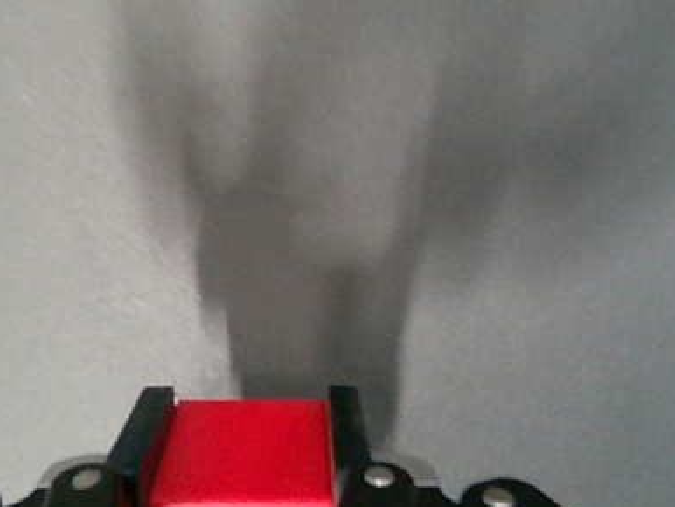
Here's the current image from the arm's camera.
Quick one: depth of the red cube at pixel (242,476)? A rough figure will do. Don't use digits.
one hundred twenty-four millimetres
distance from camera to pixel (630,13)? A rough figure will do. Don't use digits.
one hundred thirty-eight millimetres
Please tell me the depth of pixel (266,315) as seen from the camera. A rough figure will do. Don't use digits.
one hundred seventy-six millimetres
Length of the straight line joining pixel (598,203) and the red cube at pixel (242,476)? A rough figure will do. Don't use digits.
ninety-nine millimetres
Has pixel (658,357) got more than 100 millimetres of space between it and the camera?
yes
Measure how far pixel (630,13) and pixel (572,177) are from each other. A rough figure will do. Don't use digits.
thirty-seven millimetres
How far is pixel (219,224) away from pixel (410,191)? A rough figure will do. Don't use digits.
forty-six millimetres
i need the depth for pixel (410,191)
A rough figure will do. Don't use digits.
one hundred fifty-nine millimetres
